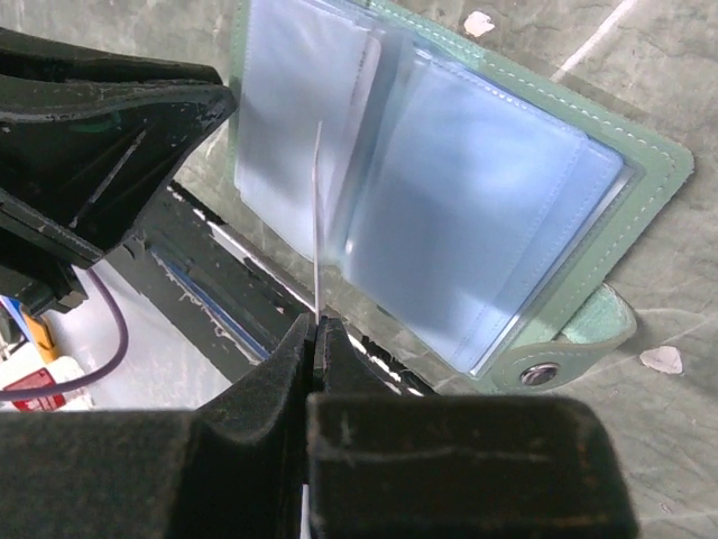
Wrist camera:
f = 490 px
| viewer distance to the card holder at (485, 191) (centimetres) | 14.3 |
| depth at pixel (717, 412) (centimetres) | 13.5 |
| pixel (178, 226) distance to camera (centimetres) | 29.7 |
| pixel (597, 198) distance to camera (centimetres) | 12.5 |
| camera depth of pixel (238, 65) (centimetres) | 19.2 |
| nearer of pixel (316, 23) and pixel (625, 104) | pixel (625, 104) |
| pixel (254, 42) distance from viewpoint (centimetres) | 17.5 |
